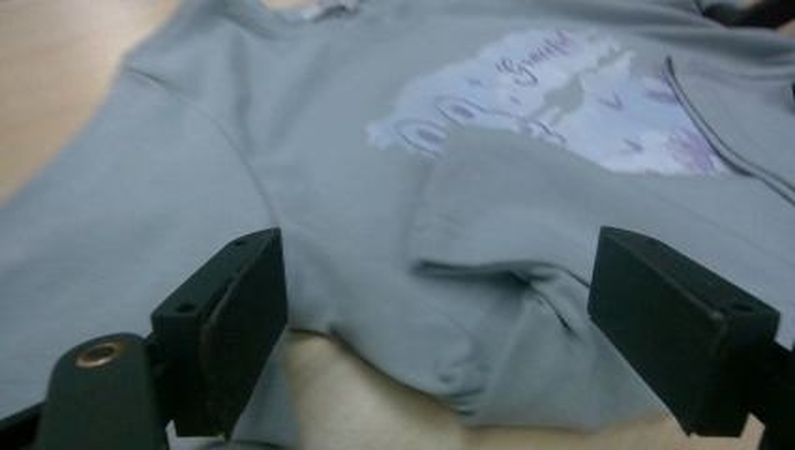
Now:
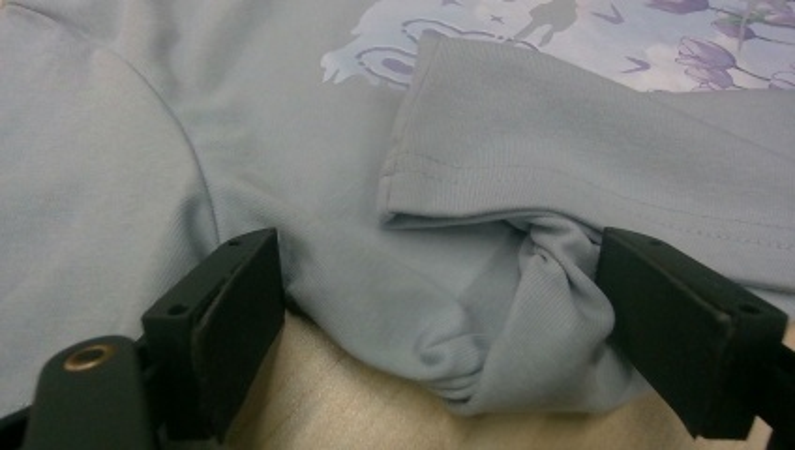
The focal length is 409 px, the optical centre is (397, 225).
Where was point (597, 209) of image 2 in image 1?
[585, 268]
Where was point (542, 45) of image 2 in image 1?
[553, 126]
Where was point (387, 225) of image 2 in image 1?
[416, 271]
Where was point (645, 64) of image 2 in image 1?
[639, 147]
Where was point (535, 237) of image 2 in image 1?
[534, 285]
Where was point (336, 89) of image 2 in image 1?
[379, 153]
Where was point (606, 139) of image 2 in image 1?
[596, 212]
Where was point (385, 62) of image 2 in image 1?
[419, 133]
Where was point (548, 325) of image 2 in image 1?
[540, 355]
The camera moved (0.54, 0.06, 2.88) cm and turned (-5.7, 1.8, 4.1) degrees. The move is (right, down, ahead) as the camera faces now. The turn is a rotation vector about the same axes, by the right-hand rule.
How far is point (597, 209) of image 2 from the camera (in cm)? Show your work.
Same point in image 1: (585, 268)
Lens distortion: small
With the camera's turn undone = (585, 268) rotated by (5.7, -1.8, -4.1) degrees = (570, 214)
Parallax in x = 570 − 597 = -27 px
Pixels from centre = 570 − 397 = 173 px
Depth = (focal length × move right − pixels from centre × move ahead) / parallax = (409 × 0.54 − 173 × 2.88) / (-27) = (220.86 − 498.24) / (-27) = -277.38 / (-27) = 10.3 cm
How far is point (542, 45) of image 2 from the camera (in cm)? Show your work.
Same point in image 1: (553, 126)
Lens distortion: small
With the camera's turn undone = (553, 126) rotated by (5.7, -1.8, -4.1) degrees = (534, 72)
Parallax in y = 72 − 45 = 27 px
Pixels from centre = 72 − 225 = -153 px
Depth = (focal length × move down − pixels from centre × move ahead) / parallax = (409 × 0.06 − (-153) × 2.88) / 27 = (24.54 − (-440.64)) / 27 = 465.18 / 27 = 17.2 cm
